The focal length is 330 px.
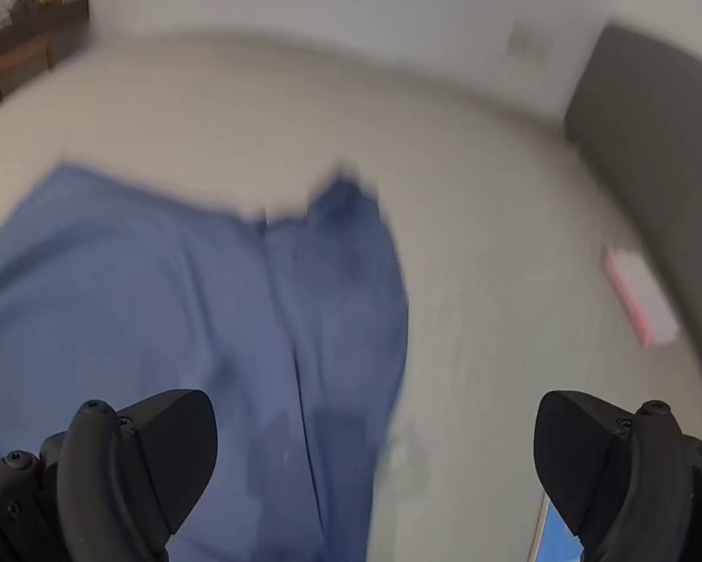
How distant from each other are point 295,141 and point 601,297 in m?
0.69

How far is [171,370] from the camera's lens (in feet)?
1.08

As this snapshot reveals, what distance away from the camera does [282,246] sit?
0.46 meters

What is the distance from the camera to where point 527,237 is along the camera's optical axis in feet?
1.91

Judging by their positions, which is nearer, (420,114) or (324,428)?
(324,428)

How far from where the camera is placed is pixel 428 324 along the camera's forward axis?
0.43 m

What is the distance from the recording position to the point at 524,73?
3.257ft

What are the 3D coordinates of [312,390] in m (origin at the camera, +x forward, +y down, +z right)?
(0.345, 0.118, -0.042)

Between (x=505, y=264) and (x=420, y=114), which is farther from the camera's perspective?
(x=420, y=114)

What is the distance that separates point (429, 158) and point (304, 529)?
0.71 metres

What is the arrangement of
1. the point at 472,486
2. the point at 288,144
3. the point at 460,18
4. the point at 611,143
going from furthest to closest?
1. the point at 460,18
2. the point at 611,143
3. the point at 288,144
4. the point at 472,486

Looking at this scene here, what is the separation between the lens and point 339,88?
88.1 centimetres

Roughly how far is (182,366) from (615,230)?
38.44 inches

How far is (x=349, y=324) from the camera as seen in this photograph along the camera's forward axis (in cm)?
40.3

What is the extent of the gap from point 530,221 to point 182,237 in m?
0.65

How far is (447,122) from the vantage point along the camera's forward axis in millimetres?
866

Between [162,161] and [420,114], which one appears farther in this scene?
[420,114]

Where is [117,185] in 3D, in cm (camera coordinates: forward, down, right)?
(48.1, -15.5, -41.7)

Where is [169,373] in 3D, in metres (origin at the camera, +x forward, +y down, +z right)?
(0.326, 0.105, -0.200)

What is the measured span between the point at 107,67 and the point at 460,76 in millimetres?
1347

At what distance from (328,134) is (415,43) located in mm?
691

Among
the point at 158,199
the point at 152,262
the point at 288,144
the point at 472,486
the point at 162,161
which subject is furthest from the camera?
the point at 288,144

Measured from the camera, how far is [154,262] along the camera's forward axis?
1.330 ft
